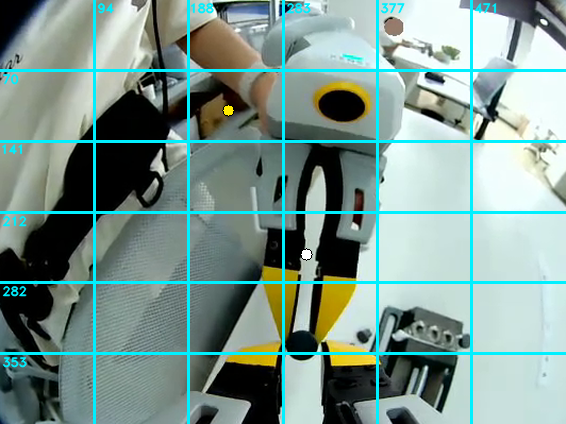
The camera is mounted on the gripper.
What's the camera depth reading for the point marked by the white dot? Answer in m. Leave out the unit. 0.325
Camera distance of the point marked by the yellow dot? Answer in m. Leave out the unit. 1.810
